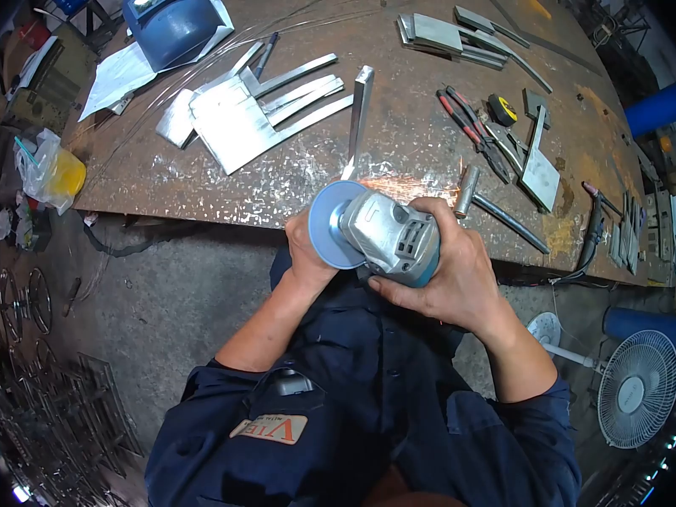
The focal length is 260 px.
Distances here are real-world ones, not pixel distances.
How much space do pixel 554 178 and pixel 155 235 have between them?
4.485ft

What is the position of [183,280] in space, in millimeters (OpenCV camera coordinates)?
(-680, 119, 1000)

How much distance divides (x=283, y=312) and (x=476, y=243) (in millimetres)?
248

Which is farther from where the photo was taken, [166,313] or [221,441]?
[166,313]

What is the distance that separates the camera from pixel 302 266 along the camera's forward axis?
0.322 meters

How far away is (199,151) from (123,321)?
48.02 inches

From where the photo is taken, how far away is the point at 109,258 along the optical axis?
1005 mm

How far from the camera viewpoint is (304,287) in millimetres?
333

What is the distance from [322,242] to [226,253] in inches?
34.51

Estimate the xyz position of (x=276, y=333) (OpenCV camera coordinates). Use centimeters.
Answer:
(-8.3, 10.9, 33.8)

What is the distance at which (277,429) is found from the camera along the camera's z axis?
0.665ft

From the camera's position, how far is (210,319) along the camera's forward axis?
1018 millimetres

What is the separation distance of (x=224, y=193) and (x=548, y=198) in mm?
562

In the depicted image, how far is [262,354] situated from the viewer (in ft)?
1.097

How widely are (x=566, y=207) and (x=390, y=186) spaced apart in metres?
0.405

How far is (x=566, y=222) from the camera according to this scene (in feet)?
1.248

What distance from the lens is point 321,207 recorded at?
0.855 ft

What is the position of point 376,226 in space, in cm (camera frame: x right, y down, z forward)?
(3.3, -2.4, 22.3)

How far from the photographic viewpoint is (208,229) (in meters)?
0.991
